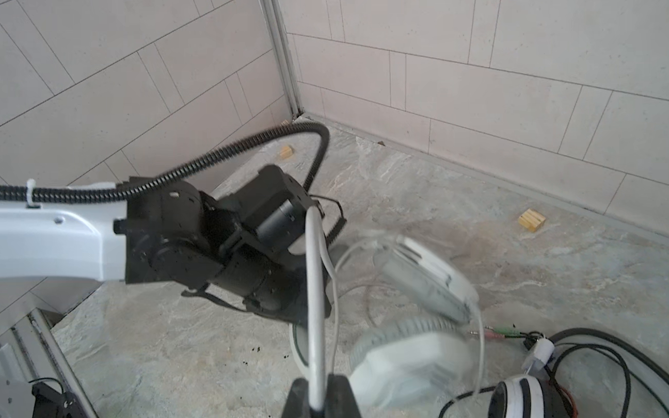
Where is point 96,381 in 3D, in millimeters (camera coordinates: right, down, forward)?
(-384, 258, 551)

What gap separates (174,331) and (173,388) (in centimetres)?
9.0

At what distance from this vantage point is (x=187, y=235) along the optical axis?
10.96 inches

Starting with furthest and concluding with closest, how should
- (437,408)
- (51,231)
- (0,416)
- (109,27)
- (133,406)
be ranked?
(109,27)
(133,406)
(437,408)
(0,416)
(51,231)

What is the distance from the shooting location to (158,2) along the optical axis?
63.1cm

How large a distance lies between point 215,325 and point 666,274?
2.276 feet

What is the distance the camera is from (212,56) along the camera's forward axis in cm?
75.4

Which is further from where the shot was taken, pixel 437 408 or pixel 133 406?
pixel 133 406

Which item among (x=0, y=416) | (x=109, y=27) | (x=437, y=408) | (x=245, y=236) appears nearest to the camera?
(x=245, y=236)

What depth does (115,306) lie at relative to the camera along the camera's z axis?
0.637m

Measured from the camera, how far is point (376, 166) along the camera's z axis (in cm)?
77.0

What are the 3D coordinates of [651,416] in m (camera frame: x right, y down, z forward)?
(0.370, 0.226, 0.430)

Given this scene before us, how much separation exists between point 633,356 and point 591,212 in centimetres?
25.5

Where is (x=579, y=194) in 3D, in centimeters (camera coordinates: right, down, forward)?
(43.6, -2.5, 64.1)

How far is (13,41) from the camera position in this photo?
0.500 m

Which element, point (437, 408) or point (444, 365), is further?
point (437, 408)

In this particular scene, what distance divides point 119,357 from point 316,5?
736mm

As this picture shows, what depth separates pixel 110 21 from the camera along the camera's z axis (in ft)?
1.921

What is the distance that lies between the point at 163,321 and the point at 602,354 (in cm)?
66.0

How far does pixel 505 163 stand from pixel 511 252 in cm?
18.9

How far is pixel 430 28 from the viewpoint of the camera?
619 mm

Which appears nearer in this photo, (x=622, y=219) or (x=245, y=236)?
(x=245, y=236)

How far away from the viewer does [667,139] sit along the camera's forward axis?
50.8 cm
